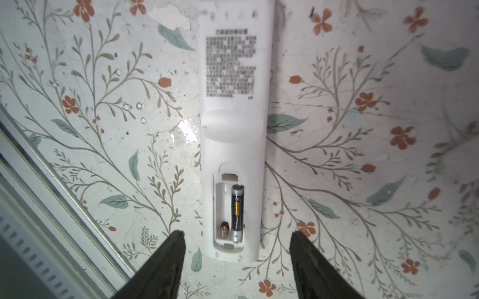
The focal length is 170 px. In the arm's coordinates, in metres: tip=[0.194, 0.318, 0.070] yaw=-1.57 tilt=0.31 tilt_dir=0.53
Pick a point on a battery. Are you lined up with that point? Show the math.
Battery: pixel (237, 189)
Spot straight below the gripper: (243, 208)
Gap right in the picture ~ -0.005 m
Gap up in the picture ~ 0.013 m
Picture right, in the arm's axes = (cos(yaw), sin(yaw)) = (cos(-1.57), sin(-1.57)) = (0.001, -1.000)
Picture up, in the arm's axes = (-sin(yaw), cos(yaw)) = (1.000, 0.001)
Move = gap right * picture right + gap up * picture up = -0.005 * (0.001, -1.000) + 0.013 * (1.000, 0.001) = (0.013, 0.005) m
Goal = tip + move = (0.194, 0.318) + (0.013, 0.005) = (0.207, 0.323) m
Length of the move = sqrt(0.013**2 + 0.005**2) = 0.014 m
Lined up (within 0.02 m)? 0.014 < 0.02, so yes
